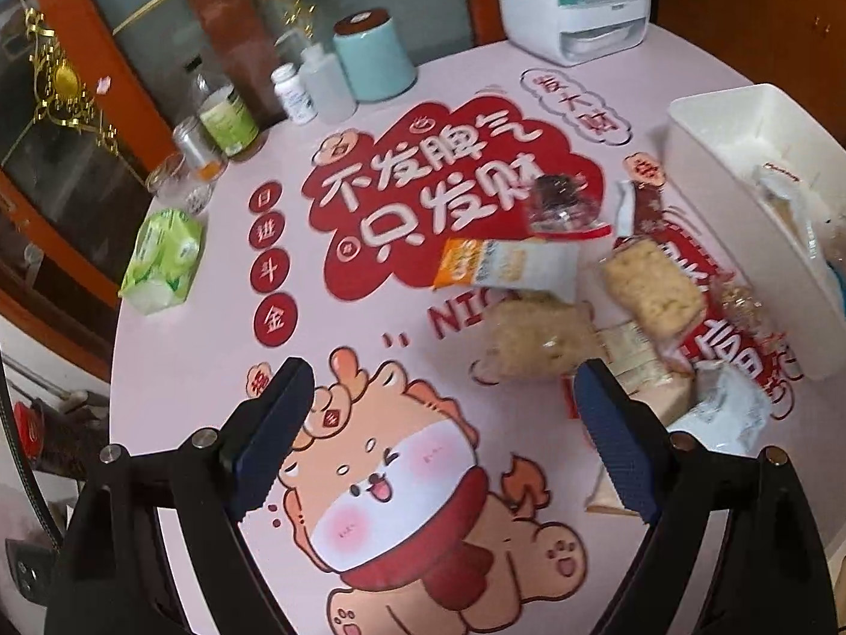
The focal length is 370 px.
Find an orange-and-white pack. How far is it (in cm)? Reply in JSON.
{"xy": [505, 265], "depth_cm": 30.1}
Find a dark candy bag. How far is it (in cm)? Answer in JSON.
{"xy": [559, 209], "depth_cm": 35.0}
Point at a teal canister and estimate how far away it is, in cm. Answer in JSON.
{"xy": [372, 57], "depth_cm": 48.5}
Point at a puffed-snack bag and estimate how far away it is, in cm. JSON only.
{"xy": [535, 340], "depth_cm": 25.0}
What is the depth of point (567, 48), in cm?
48.8
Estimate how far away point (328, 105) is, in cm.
51.7
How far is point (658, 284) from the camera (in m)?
0.264
